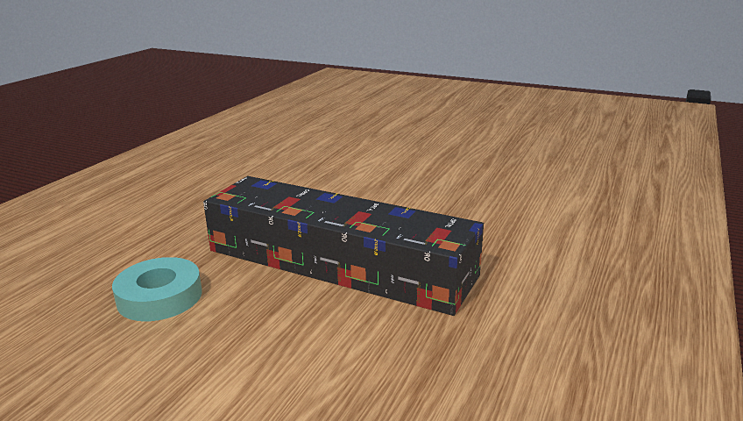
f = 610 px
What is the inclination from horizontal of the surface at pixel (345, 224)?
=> 0°.
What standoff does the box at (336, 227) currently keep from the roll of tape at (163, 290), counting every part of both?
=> 4.6 cm.
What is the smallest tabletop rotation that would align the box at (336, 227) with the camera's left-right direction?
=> 27°.
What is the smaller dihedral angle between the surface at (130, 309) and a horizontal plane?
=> 90°.
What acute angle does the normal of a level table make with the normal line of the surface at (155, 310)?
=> 90°.
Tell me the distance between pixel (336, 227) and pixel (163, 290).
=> 15.0 cm.
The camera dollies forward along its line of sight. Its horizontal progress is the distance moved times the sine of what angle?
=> 64°.
